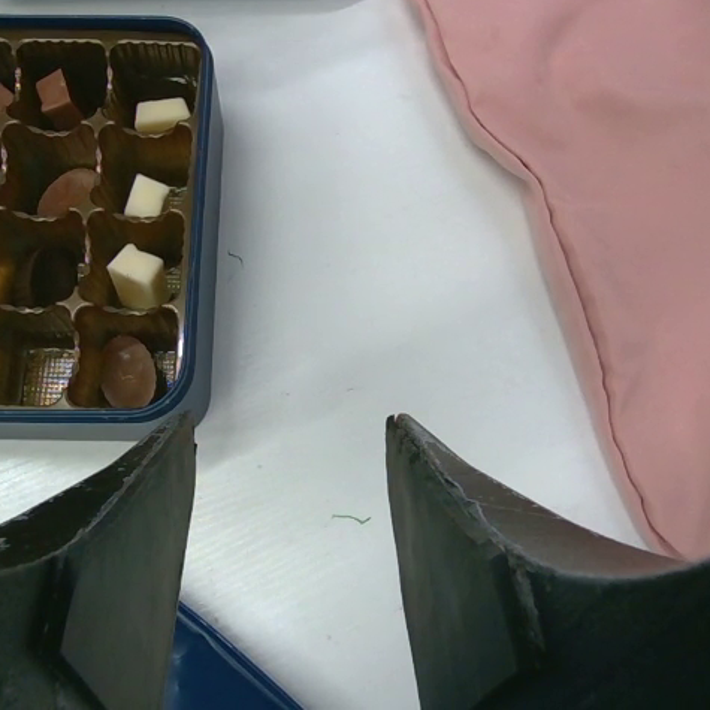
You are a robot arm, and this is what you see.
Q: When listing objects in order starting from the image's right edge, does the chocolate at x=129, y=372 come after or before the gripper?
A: After
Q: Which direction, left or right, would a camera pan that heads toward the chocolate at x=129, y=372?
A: Left
